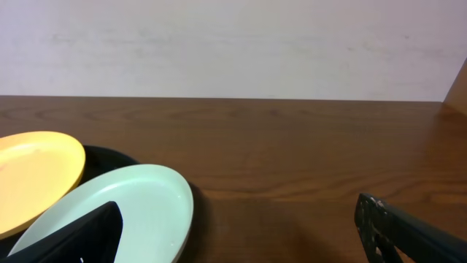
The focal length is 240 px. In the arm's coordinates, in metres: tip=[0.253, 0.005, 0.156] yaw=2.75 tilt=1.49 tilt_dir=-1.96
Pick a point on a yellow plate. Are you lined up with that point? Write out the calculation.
Yellow plate: pixel (42, 156)
Going straight down, the gripper lands: below the image
Error right in the image ≈ -0.290 m
Error up in the image ≈ 0.224 m
Image right, in the arm's axes = (cos(yaw), sin(yaw)) = (cos(2.75), sin(2.75)) = (-0.924, 0.382)
Image up, in the arm's axes = (-sin(yaw), cos(yaw)) = (-0.382, -0.924)
Move = error right × image right + error up × image up = -0.290 × (-0.924, 0.382) + 0.224 × (-0.382, -0.924) = (0.182, -0.318) m
Target = tip + move = (0.253, 0.005) + (0.182, -0.318) = (0.435, -0.313) m
Length of the move = √(0.182² + (-0.318)²) = 0.366 m
Lined up (within 0.02 m)? 0.366 ≥ 0.02, so no
